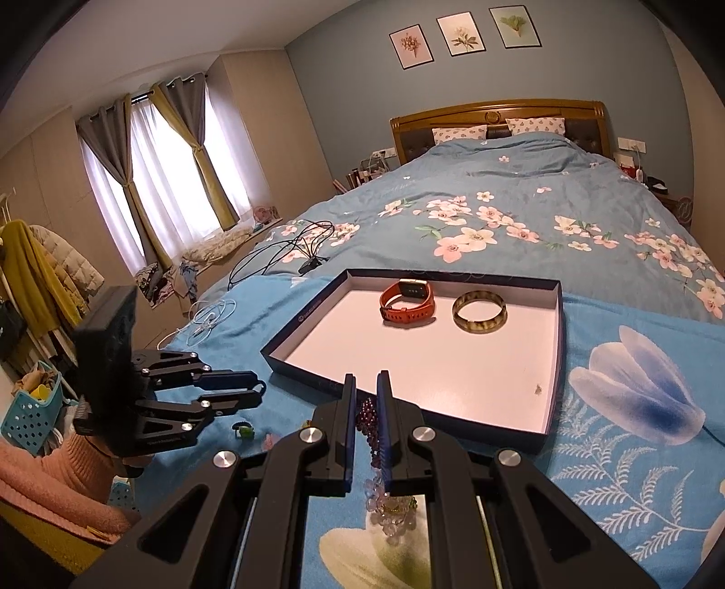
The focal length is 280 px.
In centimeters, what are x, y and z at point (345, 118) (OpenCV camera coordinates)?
(-18.5, -194.6, 226.3)

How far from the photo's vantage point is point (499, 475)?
6.0 cm

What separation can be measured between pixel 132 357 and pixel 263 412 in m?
0.153

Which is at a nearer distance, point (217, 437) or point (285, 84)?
point (217, 437)

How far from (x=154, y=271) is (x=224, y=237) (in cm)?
69.8

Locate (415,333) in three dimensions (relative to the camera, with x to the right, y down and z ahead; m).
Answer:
(0.056, 0.021, 0.302)

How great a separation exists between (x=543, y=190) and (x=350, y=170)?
2.280 m

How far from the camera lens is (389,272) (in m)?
0.377

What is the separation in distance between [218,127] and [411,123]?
187.3cm

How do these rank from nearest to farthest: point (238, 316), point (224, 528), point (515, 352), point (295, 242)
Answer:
point (224, 528), point (515, 352), point (238, 316), point (295, 242)

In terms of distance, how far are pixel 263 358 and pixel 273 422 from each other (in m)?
0.114

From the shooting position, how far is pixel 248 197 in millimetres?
2537

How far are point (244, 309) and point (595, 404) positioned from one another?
1.747 feet

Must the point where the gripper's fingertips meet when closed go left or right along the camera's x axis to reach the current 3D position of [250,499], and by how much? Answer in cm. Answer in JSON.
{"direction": "left", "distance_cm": 3.5}

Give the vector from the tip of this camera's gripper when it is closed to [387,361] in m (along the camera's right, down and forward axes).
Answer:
(0.023, 0.012, 0.152)

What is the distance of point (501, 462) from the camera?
6.3cm

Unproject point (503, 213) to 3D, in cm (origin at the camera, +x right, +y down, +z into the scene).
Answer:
(40.6, -29.3, 70.3)

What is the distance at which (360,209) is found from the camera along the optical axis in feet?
3.799

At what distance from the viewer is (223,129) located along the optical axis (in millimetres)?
2072

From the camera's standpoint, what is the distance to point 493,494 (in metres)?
0.061

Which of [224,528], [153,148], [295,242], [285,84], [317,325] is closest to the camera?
[224,528]

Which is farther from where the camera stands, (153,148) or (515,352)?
(153,148)

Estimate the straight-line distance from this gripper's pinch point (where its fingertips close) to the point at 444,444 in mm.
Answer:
60

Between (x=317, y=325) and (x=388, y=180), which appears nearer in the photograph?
(x=317, y=325)

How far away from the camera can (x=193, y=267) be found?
6.402 feet

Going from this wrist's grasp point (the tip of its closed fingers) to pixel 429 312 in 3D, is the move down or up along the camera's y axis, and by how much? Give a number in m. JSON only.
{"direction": "up", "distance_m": 0.038}

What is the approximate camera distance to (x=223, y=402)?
0.198 m
